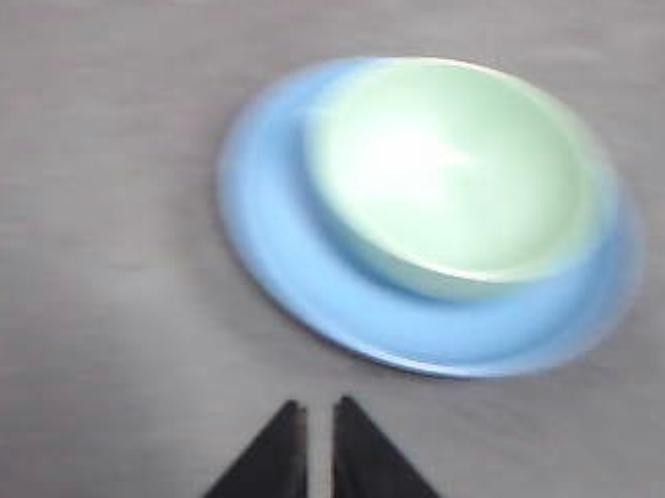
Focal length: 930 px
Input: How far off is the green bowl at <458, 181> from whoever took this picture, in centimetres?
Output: Measured from the camera, the green bowl at <458, 181> is 49.3 cm away.
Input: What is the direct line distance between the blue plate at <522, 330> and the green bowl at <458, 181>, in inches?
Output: The segment joining the blue plate at <522, 330> and the green bowl at <458, 181> has a length of 3.6 in.
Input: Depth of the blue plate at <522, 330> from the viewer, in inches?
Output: Relative to the camera, the blue plate at <522, 330> sits at a depth of 17.4 in.
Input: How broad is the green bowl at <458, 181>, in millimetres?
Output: Edge to edge, the green bowl at <458, 181> spans 140 mm.
